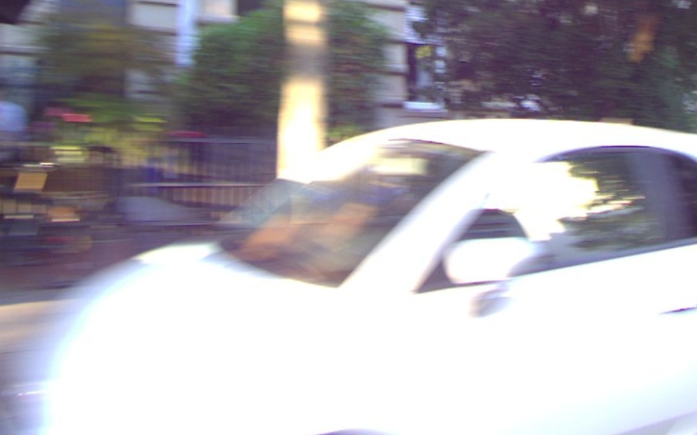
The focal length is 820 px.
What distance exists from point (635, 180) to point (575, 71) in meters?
7.73

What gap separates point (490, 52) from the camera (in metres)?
10.8

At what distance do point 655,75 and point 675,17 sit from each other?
0.75 metres

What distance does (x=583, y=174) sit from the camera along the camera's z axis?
4313mm

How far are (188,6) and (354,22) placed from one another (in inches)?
268

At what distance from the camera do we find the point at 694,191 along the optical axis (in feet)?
10.8

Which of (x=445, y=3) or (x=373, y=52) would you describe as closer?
(x=373, y=52)

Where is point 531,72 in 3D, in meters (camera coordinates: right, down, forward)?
(2.51, -1.89, 10.92)

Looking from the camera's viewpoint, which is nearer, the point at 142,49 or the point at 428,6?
the point at 142,49

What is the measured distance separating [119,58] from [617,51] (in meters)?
5.98

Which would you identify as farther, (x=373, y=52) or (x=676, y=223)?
(x=373, y=52)

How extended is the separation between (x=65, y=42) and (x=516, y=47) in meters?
5.65

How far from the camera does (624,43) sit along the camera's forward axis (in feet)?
32.3

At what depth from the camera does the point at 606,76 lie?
391 inches

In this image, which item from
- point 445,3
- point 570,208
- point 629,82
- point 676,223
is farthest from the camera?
point 445,3

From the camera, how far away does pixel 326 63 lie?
321 inches

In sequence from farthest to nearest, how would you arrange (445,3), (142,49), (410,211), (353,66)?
(445,3) > (353,66) > (142,49) > (410,211)

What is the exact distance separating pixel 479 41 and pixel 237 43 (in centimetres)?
335

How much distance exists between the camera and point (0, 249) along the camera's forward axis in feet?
22.4

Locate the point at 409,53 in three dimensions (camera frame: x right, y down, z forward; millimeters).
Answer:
(1460, -3739, 19136)

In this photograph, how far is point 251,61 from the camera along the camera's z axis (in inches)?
329

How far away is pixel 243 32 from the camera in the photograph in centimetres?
910

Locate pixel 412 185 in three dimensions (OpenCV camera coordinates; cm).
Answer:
(23, -10, 280)
